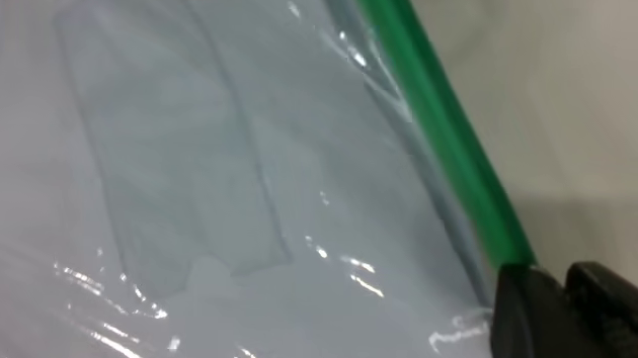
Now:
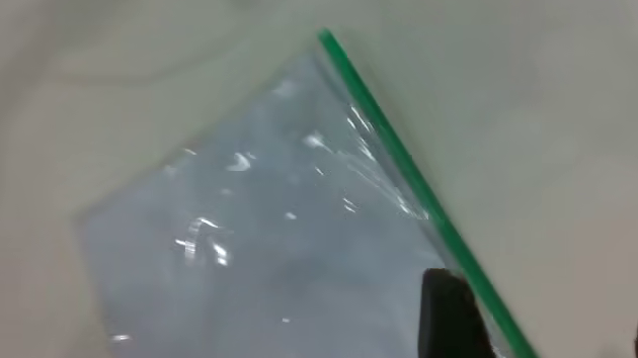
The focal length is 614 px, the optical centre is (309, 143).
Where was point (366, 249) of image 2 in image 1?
[327, 103]
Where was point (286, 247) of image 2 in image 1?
[171, 85]
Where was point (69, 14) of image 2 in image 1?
out of view
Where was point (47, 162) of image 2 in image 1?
out of view
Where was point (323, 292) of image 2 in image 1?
[237, 177]
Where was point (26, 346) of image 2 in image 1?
out of view
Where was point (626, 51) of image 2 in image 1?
out of view
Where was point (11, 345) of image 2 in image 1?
out of view
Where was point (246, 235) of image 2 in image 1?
[96, 54]
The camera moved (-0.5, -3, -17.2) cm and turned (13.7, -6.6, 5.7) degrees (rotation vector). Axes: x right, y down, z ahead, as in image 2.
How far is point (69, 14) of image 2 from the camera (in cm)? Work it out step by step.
Same point in image 1: out of view, so can't triangulate
Depth ≈ 47.2 cm
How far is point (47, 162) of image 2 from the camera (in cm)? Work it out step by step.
Same point in image 1: out of view, so can't triangulate
Depth ≈ 43.3 cm
